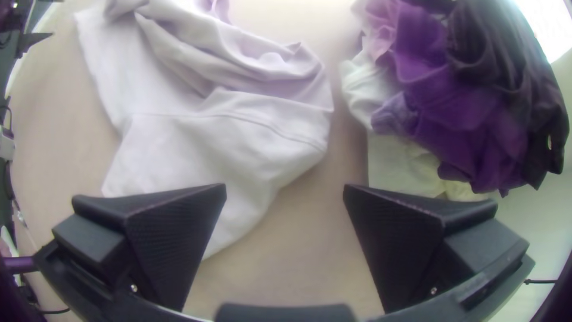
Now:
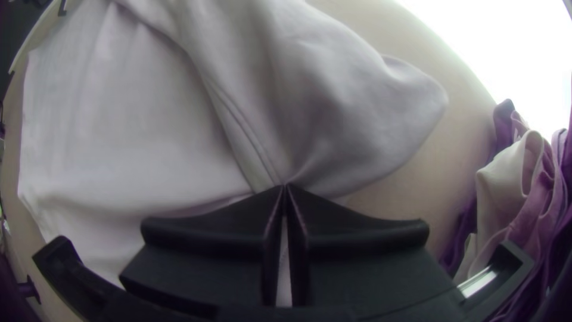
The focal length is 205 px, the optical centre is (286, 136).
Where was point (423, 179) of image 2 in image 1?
[317, 24]
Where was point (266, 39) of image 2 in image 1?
out of view
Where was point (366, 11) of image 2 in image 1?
out of view
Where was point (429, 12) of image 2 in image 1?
out of view
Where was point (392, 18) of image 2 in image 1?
out of view
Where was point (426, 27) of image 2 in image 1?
out of view
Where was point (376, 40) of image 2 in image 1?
out of view
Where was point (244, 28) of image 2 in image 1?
out of view
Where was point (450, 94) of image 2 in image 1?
out of view
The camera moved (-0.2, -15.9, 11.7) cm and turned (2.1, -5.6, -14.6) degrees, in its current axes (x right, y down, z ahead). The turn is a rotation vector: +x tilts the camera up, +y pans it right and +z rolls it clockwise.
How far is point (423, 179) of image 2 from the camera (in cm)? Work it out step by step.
Same point in image 1: (317, 24)
Lens distortion: too large to triangulate
Estimated depth ≈ 13.0 cm
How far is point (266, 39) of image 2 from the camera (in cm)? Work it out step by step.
Same point in image 1: out of view, so can't triangulate
Estimated depth ≈ 13.1 cm
